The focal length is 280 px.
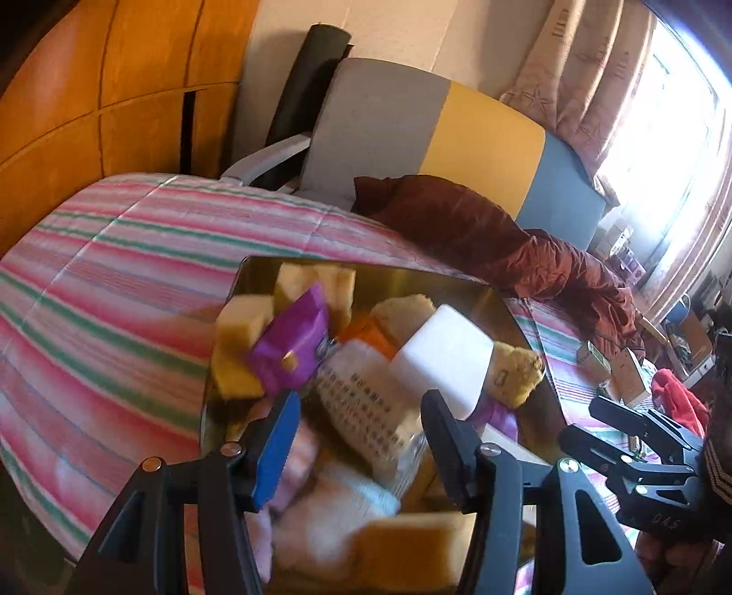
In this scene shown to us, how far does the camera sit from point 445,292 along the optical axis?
0.31 m

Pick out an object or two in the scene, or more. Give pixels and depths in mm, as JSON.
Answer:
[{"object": "purple packet", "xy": [298, 347], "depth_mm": 156}, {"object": "gold tray", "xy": [366, 269], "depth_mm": 269}, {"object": "white block", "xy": [444, 361], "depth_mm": 167}]

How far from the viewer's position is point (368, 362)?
179 millimetres

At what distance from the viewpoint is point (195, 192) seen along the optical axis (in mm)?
389

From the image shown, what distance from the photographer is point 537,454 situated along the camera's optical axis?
209mm

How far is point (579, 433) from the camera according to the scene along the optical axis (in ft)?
0.38

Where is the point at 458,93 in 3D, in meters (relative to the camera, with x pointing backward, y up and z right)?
(-0.650, 0.736, 0.322)

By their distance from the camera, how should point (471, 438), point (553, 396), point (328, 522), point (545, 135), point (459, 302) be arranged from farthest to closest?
1. point (545, 135)
2. point (459, 302)
3. point (553, 396)
4. point (328, 522)
5. point (471, 438)

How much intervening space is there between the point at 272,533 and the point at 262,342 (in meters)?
0.11

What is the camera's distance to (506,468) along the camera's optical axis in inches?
2.48

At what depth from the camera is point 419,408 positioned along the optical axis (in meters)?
0.17

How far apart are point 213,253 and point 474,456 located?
33.1 cm

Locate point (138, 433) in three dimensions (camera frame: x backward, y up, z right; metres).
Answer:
(-0.152, -0.086, -0.168)

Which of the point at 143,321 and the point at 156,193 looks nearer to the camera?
the point at 143,321

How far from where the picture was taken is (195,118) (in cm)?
71.0

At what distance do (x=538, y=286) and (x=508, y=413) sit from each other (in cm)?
27.7

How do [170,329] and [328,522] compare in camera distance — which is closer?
[328,522]

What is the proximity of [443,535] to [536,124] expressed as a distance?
113.0 cm
